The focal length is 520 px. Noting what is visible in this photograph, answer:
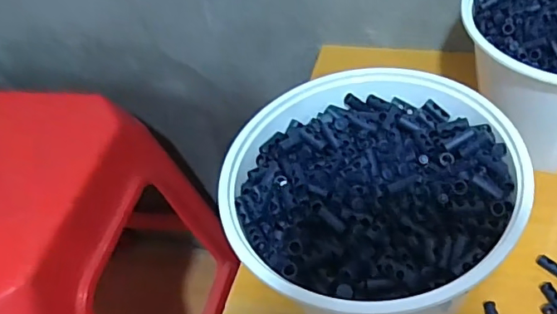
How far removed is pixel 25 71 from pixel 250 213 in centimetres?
53.6

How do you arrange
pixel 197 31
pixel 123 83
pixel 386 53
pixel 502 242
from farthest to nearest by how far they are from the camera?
pixel 123 83
pixel 197 31
pixel 386 53
pixel 502 242

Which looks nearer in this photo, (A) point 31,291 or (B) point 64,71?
(A) point 31,291

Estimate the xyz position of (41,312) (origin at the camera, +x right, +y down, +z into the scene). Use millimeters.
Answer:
(-201, 134, 482)

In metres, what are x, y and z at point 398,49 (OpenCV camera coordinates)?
(0.122, -0.109, 0.521)

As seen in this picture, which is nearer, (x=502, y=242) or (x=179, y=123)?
(x=502, y=242)

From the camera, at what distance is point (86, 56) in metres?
0.654

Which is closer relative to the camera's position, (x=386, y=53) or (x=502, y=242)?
(x=502, y=242)

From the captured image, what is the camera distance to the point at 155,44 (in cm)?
62.2

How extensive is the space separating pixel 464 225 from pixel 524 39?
163mm

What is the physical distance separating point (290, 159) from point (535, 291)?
0.187 metres

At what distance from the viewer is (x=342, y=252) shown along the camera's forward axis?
10.54 inches

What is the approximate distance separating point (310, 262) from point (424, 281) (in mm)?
57

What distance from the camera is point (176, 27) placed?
59.9 cm

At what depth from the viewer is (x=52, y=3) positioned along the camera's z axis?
624mm

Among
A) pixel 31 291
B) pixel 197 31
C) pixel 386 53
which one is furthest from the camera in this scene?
pixel 197 31

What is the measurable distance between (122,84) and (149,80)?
0.036 meters

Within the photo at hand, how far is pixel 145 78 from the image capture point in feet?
2.180

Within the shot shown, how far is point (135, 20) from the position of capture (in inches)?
23.85

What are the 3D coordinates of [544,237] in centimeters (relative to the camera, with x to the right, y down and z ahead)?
(19.2, 5.8, 35.7)

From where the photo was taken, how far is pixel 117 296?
970 mm

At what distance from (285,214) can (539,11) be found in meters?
0.240

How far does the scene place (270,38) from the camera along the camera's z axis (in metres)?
0.578
